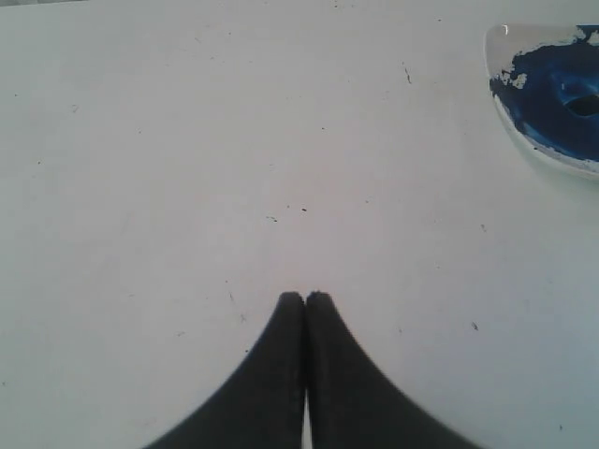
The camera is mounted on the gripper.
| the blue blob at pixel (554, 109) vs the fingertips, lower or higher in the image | higher |
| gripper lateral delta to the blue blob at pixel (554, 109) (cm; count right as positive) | 20 |
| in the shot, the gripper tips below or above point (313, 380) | above |
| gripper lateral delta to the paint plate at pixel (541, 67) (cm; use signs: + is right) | 21 |
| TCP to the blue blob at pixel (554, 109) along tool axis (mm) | 271 |
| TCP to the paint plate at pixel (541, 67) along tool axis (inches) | 13 |
